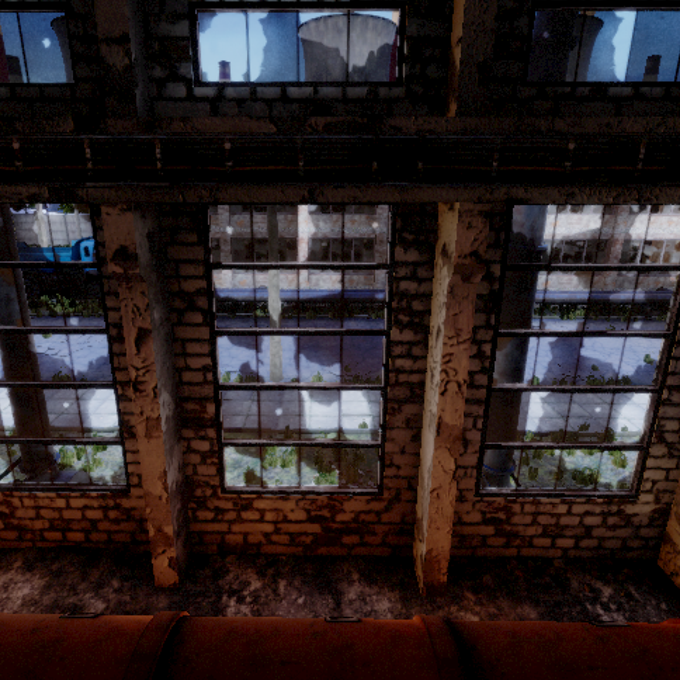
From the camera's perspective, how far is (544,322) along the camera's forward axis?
24665mm

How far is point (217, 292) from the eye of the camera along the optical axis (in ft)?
80.7

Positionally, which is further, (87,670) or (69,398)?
(69,398)

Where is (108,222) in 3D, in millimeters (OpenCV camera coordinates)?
(-2953, -1498, 5503)

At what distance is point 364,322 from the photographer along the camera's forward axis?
2410 centimetres

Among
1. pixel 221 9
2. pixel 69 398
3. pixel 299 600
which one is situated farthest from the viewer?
pixel 69 398

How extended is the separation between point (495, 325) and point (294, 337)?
15.1 meters

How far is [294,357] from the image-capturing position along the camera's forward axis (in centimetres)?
1917

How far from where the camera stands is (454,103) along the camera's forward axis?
573 centimetres

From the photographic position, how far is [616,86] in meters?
6.20

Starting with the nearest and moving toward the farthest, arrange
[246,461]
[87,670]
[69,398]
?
[87,670] → [246,461] → [69,398]

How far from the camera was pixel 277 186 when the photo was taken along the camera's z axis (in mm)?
5575

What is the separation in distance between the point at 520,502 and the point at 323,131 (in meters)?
7.06

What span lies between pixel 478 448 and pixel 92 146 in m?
7.37

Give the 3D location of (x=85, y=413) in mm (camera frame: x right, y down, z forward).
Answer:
(-8238, 2357, 14236)

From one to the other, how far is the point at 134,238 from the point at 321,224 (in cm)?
2070

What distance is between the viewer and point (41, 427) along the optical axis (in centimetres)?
885

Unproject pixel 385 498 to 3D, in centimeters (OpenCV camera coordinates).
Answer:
(79, 279, 824)

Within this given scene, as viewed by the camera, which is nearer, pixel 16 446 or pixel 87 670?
pixel 87 670

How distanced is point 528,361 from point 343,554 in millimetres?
13546

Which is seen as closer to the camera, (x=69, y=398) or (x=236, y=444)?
(x=236, y=444)

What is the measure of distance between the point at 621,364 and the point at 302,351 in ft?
43.4

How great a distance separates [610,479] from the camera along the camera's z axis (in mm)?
11892
